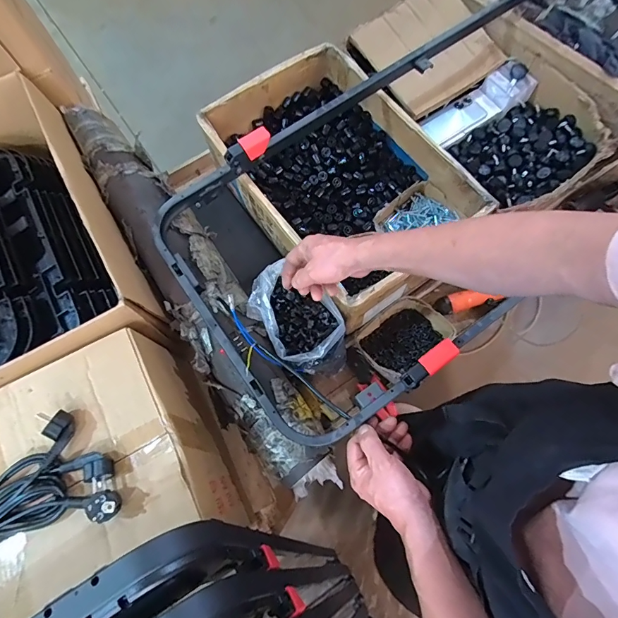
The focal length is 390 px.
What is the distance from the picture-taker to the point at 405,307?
2.654 ft

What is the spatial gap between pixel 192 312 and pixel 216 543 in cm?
34.0

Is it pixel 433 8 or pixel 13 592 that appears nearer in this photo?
pixel 13 592

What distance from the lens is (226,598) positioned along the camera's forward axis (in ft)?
1.43

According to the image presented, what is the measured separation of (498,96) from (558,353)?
0.82 meters

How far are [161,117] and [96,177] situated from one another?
56.22 inches

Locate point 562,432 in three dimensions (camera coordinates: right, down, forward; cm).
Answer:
(21.3, 10.4, 33.1)

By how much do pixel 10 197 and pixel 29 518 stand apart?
0.58 metres

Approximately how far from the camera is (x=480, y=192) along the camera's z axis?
72.5 cm

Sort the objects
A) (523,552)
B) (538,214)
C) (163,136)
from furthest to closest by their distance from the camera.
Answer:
(163,136)
(538,214)
(523,552)

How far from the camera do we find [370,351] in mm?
804

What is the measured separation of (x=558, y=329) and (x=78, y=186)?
133.1 centimetres

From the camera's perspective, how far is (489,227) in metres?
0.43

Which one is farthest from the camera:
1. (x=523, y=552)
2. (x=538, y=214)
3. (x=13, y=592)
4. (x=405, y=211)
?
(x=405, y=211)

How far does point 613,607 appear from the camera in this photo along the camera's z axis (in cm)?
26.0

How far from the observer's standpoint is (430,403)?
132.7 cm

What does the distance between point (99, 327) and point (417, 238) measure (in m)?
0.46

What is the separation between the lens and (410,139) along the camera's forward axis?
0.82 meters

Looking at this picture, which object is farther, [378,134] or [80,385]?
[378,134]

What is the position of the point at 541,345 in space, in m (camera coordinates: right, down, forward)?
(0.764, 0.119, 1.297)

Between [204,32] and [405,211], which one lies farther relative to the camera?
[204,32]

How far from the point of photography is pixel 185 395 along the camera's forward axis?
666 millimetres

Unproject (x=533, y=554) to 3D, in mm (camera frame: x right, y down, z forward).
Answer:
(177, 193, 311)
